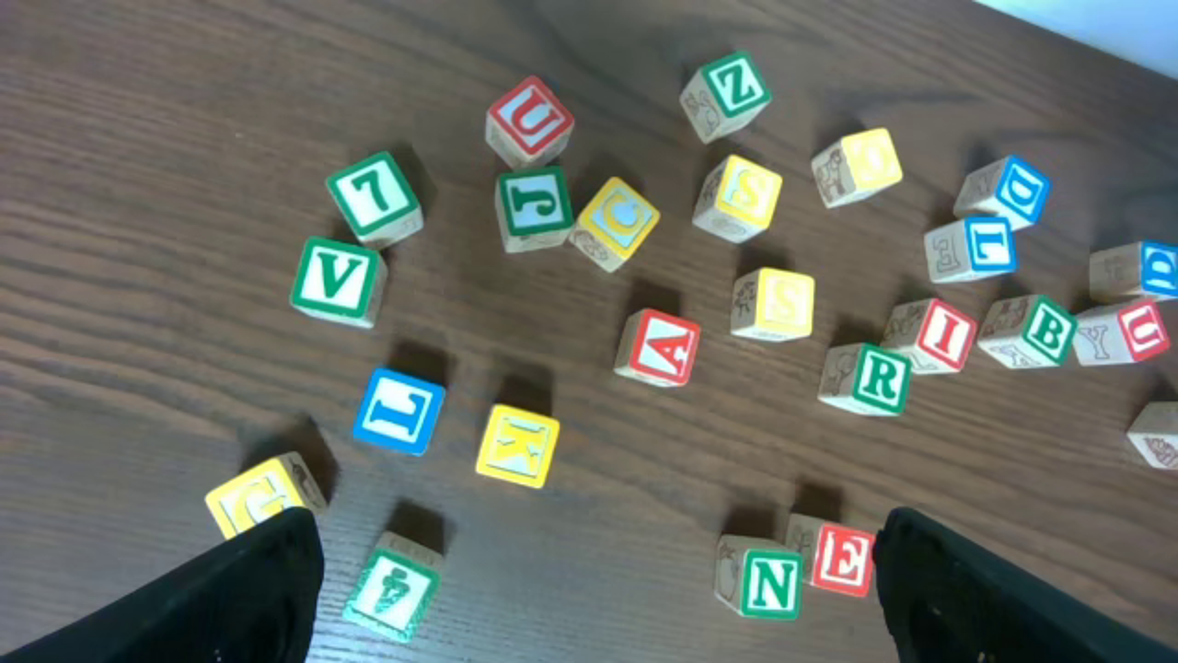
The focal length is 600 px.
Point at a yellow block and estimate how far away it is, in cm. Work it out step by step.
Location: (521, 433)
Opposite edges: (509, 479), (527, 411)
Span in the image = √((527 − 509)² + (479 − 411)²) = 70 px
True span ≈ 3.0 cm
Distance = focal length × true span ÷ span in the image = 600 × 3.0 ÷ 70 = 25.7 cm
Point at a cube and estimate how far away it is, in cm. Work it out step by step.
Location: (856, 164)
Opposite edges: (846, 137), (866, 198)
Span in the image = √((866 − 846)² + (198 − 137)²) = 64 px
True span ≈ 3.3 cm
Distance = focal length × true span ÷ span in the image = 600 × 3.3 ÷ 64 = 30.9 cm
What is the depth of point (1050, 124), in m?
0.38
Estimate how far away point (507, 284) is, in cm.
29.4
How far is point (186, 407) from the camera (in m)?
0.26
